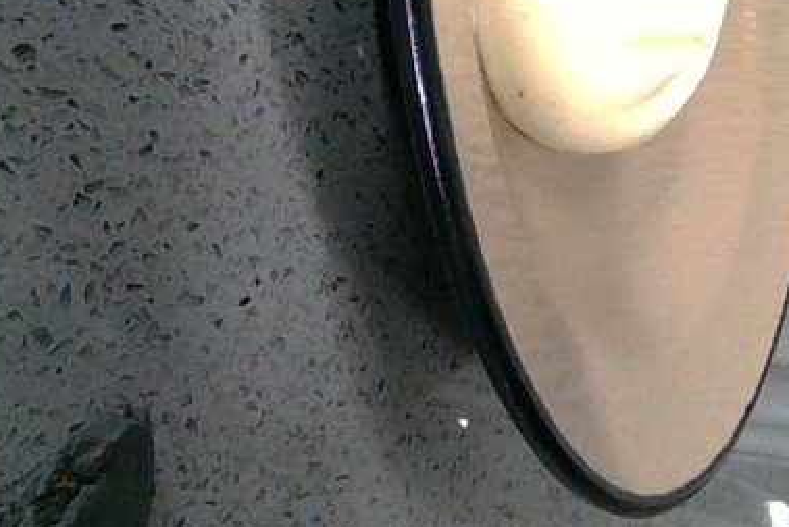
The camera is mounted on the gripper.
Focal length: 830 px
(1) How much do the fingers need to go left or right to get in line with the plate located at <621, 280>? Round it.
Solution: Close to 2 inches right.
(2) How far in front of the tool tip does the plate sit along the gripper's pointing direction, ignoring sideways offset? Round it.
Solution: About 4 inches along the axis.
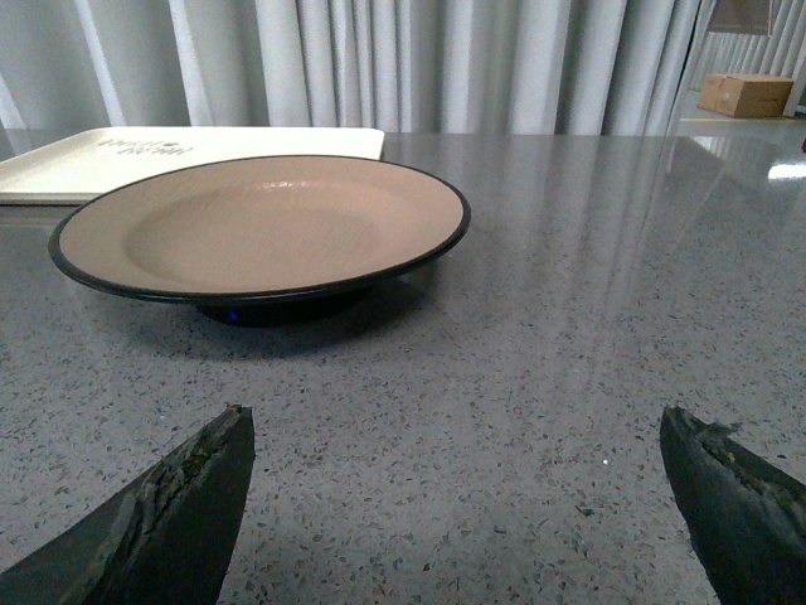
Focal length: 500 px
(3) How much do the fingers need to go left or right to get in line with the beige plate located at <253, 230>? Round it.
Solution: Close to 4 inches left.
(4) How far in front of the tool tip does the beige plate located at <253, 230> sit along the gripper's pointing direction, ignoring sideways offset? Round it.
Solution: About 9 inches along the axis.
